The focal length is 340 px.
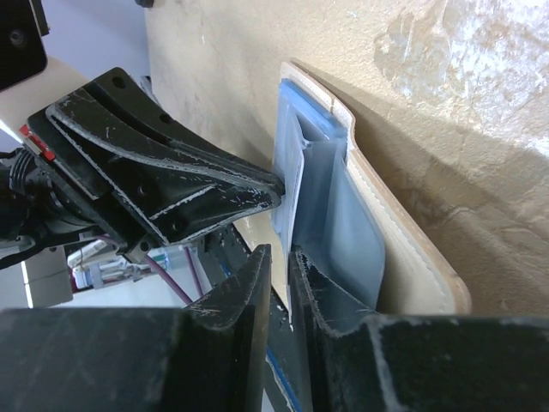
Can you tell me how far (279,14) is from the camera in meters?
0.18

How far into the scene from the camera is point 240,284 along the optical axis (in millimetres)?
98

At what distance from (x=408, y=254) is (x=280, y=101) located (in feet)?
0.34

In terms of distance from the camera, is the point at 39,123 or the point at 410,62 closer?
the point at 410,62

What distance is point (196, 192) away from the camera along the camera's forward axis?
0.19 m

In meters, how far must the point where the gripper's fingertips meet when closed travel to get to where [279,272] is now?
0.10

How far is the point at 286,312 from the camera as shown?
0.25m

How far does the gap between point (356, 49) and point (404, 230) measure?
3.02 inches

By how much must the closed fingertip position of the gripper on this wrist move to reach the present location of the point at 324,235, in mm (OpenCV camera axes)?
(22, -7, 8)

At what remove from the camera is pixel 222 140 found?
29.9 cm

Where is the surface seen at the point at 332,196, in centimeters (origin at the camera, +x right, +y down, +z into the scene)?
(2.2, -0.6, 14.4)

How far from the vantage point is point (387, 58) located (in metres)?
0.12

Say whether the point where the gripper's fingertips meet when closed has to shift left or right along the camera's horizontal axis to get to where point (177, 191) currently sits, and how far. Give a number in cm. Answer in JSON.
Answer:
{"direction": "left", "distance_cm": 5.8}

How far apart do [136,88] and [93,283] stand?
59.7cm

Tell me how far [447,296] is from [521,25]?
74 mm

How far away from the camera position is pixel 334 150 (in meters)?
0.14

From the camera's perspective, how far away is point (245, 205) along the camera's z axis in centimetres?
18.6

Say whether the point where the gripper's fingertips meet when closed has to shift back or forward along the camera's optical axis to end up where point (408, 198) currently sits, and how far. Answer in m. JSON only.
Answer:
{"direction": "back", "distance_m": 0.023}

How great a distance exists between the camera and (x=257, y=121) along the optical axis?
229 millimetres

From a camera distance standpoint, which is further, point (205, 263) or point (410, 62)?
point (205, 263)

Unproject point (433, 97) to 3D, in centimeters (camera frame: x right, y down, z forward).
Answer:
(4.9, -3.7, 10.9)

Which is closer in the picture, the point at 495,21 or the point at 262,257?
the point at 495,21

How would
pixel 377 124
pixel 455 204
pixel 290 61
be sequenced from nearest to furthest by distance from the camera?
pixel 455 204, pixel 377 124, pixel 290 61

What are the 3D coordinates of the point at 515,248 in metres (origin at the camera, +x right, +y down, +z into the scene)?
(0.067, 0.011, 0.096)

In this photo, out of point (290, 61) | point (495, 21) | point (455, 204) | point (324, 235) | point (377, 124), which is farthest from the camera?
point (290, 61)

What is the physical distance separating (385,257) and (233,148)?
0.19 m

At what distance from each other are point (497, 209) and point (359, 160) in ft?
0.16
